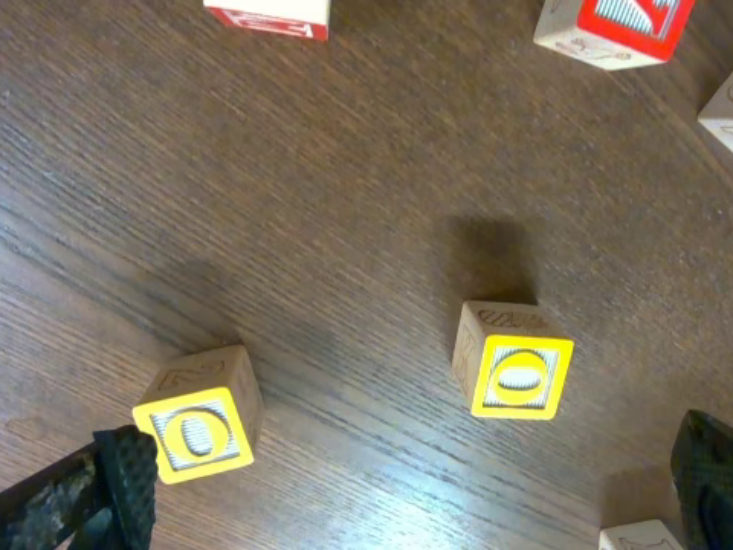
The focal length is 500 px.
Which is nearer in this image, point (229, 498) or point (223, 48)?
point (223, 48)

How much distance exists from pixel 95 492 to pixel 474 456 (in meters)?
0.159

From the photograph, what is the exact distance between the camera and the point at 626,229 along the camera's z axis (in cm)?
17.9

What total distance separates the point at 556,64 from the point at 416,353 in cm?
11.3

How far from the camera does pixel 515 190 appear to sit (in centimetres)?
17.2

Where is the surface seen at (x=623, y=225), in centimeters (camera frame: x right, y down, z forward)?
(9.6, -1.9, 17.8)

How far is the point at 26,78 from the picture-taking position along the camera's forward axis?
0.154 metres

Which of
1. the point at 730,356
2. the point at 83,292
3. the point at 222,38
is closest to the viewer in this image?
the point at 222,38

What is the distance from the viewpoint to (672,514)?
0.222m

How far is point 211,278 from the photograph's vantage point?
0.176m

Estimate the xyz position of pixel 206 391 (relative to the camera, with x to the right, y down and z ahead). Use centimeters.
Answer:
(-4.8, 3.6, 15.5)

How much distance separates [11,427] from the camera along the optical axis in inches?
7.42

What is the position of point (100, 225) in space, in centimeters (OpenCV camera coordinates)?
(-8.7, -1.6, 16.8)

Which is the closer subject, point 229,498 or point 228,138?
point 228,138

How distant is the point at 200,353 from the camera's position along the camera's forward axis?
0.184 metres

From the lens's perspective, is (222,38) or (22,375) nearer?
(222,38)

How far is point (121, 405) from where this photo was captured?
0.189 meters

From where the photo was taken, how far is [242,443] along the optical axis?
161 millimetres

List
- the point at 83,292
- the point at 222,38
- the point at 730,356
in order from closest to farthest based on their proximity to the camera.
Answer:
the point at 222,38, the point at 83,292, the point at 730,356

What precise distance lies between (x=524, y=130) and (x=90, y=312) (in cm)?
16.2

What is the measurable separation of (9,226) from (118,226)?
34 millimetres

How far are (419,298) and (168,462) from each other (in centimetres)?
9.9

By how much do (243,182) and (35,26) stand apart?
0.236 ft
